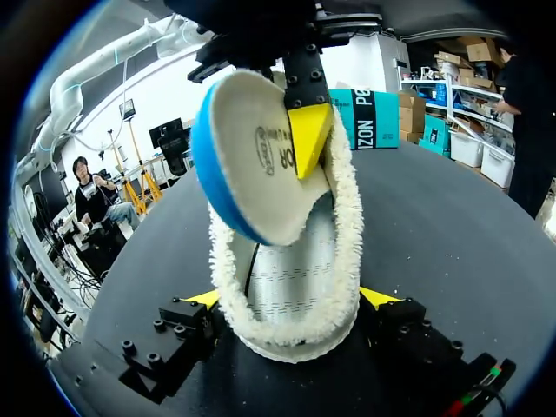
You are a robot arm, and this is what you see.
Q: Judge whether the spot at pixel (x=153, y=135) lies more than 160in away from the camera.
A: No
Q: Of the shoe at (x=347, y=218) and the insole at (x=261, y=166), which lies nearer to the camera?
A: insole
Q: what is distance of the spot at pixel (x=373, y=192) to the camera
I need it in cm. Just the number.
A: 21.1
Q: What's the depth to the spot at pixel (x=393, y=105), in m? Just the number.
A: 0.323
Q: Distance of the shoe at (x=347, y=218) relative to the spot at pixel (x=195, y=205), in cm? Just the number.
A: 24.4
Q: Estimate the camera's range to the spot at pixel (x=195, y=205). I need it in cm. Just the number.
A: 25.2
